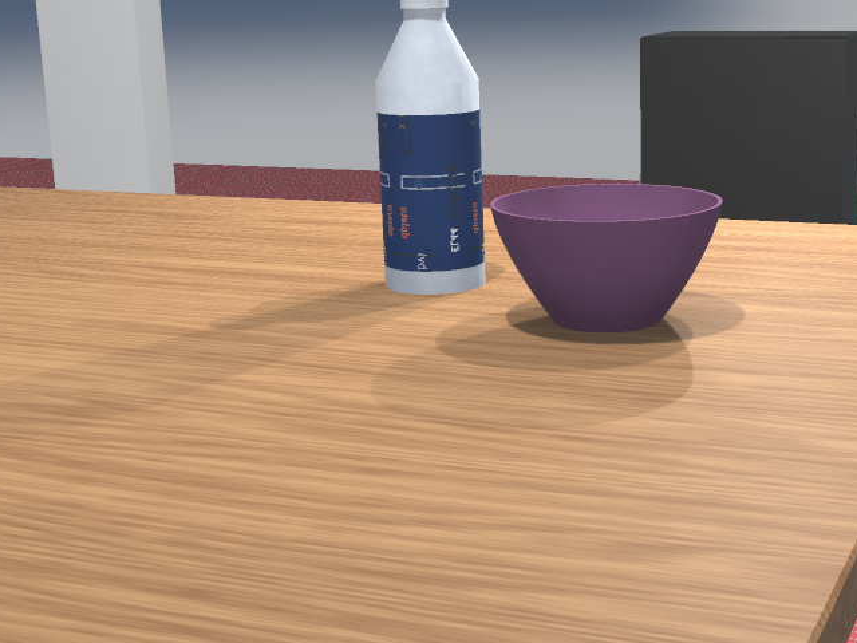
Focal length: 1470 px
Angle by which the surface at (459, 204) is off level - 90 deg
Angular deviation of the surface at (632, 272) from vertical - 27 deg
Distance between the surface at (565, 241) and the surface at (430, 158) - 0.16 metres
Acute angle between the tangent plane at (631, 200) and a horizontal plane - 74 deg
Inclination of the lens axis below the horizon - 14 deg
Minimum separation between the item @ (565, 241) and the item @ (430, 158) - 0.05 metres
